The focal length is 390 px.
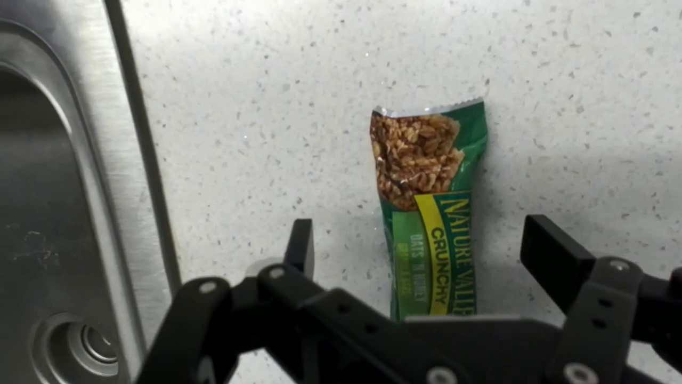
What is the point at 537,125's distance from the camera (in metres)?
0.17

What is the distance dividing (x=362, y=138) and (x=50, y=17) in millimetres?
164

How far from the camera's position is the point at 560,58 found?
0.545 feet

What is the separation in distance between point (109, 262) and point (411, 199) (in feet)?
0.58

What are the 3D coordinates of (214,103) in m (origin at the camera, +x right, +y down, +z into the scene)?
(-0.064, -0.042, 0.192)

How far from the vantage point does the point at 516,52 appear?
168mm

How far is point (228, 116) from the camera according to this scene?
0.19 meters

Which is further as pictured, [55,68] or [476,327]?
[55,68]

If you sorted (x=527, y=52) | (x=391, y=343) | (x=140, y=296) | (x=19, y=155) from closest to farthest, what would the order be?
(x=391, y=343) < (x=527, y=52) < (x=140, y=296) < (x=19, y=155)

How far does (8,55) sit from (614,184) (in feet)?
1.00

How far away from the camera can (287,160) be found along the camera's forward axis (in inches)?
7.63

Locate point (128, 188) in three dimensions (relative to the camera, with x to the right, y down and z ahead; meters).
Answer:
(-0.115, 0.000, 0.207)

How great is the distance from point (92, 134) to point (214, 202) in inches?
2.87

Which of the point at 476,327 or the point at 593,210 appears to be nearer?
the point at 476,327

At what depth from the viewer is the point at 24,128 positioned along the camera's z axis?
0.35 m

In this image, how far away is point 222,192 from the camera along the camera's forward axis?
203 mm

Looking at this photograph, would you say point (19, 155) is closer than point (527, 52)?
No

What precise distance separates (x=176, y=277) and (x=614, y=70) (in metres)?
0.24

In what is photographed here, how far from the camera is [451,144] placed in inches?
6.66

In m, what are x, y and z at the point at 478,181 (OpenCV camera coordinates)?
(0.063, -0.003, 0.183)

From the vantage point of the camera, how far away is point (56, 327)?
1.393 ft

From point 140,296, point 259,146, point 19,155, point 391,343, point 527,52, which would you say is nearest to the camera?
point 391,343

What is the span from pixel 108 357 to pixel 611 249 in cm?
50.5
